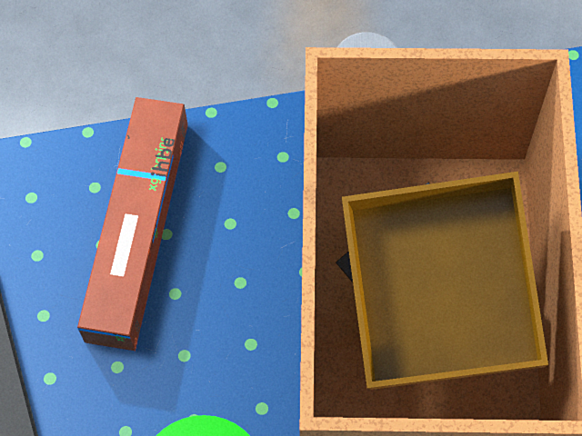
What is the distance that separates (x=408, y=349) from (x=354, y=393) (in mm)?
121

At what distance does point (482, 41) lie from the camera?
6.895 feet

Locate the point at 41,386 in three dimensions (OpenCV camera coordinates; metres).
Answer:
(-0.204, 0.138, 1.073)

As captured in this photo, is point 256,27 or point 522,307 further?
point 256,27

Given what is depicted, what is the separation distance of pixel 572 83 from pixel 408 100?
0.204m

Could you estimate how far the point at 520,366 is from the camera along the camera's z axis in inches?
35.63

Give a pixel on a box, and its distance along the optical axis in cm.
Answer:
(134, 225), 108.9 cm

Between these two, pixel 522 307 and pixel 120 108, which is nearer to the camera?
pixel 522 307

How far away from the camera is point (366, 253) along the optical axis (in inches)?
38.30

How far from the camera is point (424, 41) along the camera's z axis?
210.3 cm

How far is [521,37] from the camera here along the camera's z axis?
6.901 feet

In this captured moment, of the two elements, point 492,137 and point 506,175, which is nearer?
point 506,175

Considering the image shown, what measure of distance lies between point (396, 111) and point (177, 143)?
0.641ft

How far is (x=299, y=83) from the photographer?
2.074 metres

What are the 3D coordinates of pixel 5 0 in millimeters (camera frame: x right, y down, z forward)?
(-467, -356, 2147)

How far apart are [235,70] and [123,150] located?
985mm

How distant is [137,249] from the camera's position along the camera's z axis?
1080 millimetres

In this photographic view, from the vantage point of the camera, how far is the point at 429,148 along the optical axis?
1.134 meters
